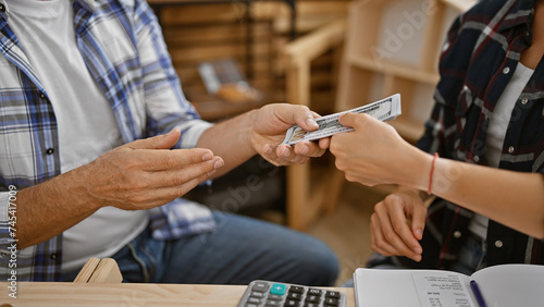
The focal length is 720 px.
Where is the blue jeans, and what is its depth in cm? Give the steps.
Location: (229, 257)
Opposite edges: (63, 277), (333, 255)
Size in pixels = √((333 − 63)² + (277 − 255)²) = 271 px
Actual size ≈ 45.1 cm
Depth = focal length × actual size ÷ size in pixels = 720 × 45.1 ÷ 271 = 119.8 cm
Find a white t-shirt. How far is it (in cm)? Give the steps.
Location: (499, 132)
Opposite edges: (476, 234), (519, 64)
Size in pixels = √((519 − 476)² + (234 − 64)²) = 175 px
Actual size ≈ 24.2 cm
Depth = focal length × actual size ÷ size in pixels = 720 × 24.2 ÷ 175 = 99.6 cm
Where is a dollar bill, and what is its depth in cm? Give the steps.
Location: (336, 127)
Opposite edges: (283, 140), (399, 102)
Size in pixels = √((399 − 283)² + (140 − 102)²) = 122 px
Actual size ≈ 15.7 cm
Depth = focal length × actual size ÷ size in pixels = 720 × 15.7 ÷ 122 = 92.7 cm
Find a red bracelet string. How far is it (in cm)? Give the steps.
Location: (432, 173)
Opposite edges: (429, 194), (435, 152)
Size in pixels = √((435 − 429)² + (194 − 152)²) = 42 px
Actual size ≈ 4.9 cm
Depth = focal length × actual size ÷ size in pixels = 720 × 4.9 ÷ 42 = 84.0 cm
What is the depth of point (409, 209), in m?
1.02
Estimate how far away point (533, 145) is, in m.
0.96
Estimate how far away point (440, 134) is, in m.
1.12
